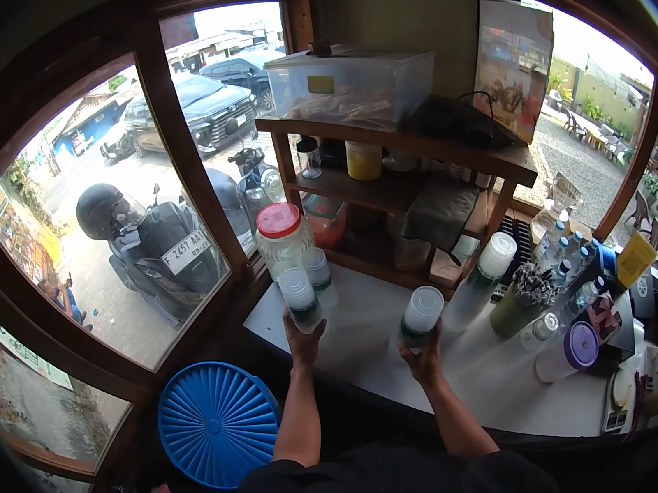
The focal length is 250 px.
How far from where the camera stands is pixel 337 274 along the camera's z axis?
747 mm

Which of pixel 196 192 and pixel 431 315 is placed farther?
pixel 196 192

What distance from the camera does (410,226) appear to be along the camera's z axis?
54.4cm

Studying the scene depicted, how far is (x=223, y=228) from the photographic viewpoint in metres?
0.629

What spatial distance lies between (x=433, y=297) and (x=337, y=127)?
1.153 ft

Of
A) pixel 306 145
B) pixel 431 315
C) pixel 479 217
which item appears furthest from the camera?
pixel 306 145

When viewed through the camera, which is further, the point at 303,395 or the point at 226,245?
the point at 226,245

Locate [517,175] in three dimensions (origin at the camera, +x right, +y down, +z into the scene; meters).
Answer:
(0.332, -0.124, 0.341)

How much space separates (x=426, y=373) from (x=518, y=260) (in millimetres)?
442

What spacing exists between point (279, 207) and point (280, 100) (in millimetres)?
278

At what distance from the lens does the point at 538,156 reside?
331.3 centimetres

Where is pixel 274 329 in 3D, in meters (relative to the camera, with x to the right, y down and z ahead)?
(-0.153, 0.231, 0.667)

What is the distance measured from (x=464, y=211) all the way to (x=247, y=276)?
2.052 ft

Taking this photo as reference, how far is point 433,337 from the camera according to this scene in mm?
454

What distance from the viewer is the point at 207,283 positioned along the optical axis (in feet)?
3.937

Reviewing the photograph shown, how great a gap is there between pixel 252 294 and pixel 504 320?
729 millimetres

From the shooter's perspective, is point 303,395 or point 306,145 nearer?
point 303,395

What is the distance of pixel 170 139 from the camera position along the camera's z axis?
16.15 inches

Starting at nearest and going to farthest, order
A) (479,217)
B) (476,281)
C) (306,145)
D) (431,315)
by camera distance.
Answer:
(431,315) < (476,281) < (479,217) < (306,145)

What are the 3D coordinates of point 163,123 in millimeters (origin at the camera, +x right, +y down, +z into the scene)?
(-344, -250, 394)

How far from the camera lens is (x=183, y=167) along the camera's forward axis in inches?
17.94

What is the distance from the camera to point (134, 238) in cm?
99.8

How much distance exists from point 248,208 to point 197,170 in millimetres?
1083
